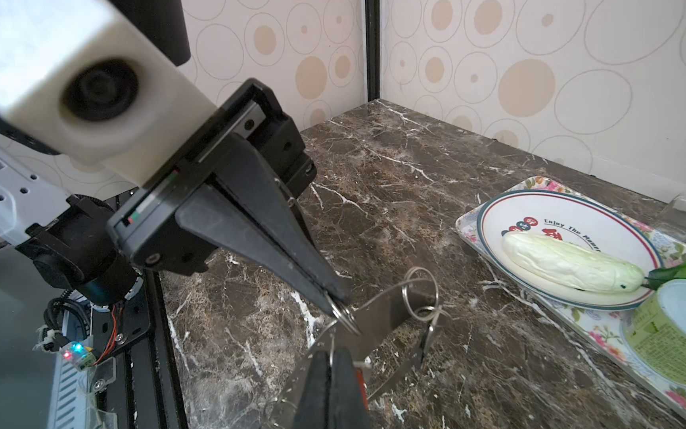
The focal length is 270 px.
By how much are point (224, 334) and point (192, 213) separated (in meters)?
0.29

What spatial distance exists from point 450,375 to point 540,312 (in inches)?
5.43

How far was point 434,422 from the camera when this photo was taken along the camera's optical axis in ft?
0.87

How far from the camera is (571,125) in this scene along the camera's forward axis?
52.7 centimetres

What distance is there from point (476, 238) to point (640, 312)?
0.17 m

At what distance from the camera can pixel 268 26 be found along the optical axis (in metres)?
0.62

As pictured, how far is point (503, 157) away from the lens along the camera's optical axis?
56.4cm

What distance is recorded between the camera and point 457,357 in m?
0.30

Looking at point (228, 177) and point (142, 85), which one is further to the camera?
point (228, 177)

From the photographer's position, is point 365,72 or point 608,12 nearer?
point 608,12

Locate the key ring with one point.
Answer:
(408, 301)

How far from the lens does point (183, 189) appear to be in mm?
115

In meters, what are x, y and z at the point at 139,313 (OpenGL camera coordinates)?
(-0.289, -0.130, -0.363)

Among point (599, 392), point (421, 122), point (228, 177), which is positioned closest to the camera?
point (228, 177)

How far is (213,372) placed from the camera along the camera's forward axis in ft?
1.02

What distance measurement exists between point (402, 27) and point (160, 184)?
2.600 ft

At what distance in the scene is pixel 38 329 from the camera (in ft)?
1.19

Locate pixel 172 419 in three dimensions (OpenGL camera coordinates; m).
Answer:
(-0.185, -0.207, -0.279)
